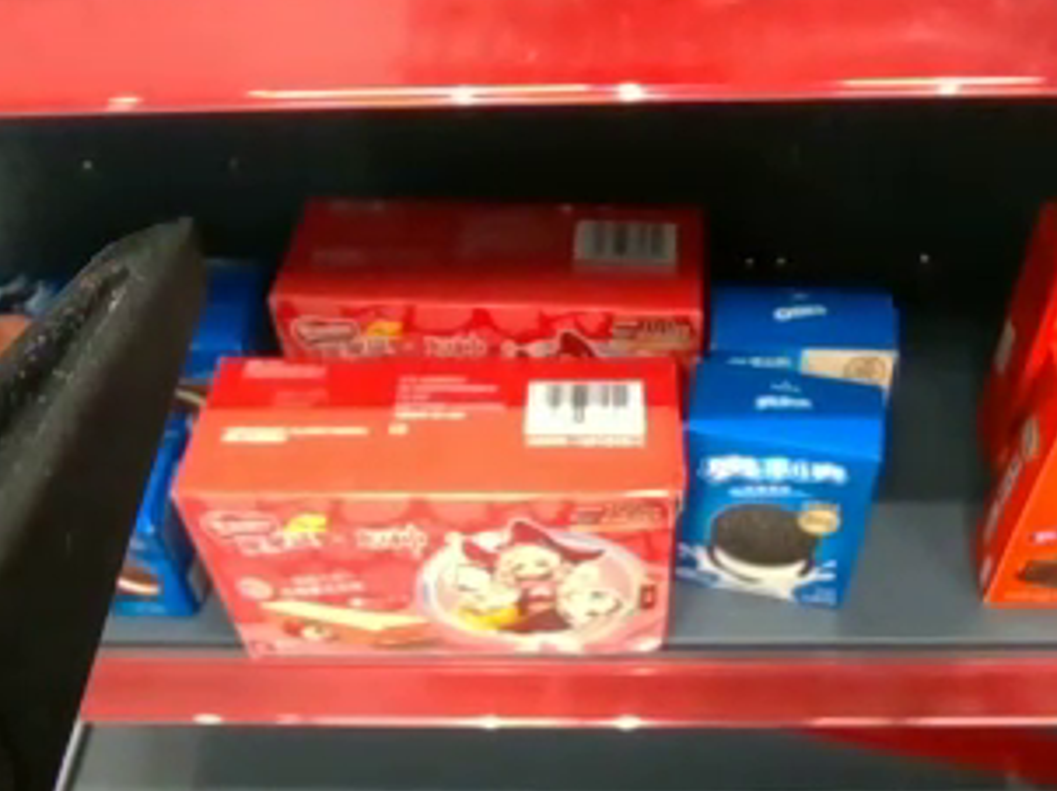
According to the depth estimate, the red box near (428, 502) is 53 cm from the camera.
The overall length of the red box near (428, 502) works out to 24 cm.
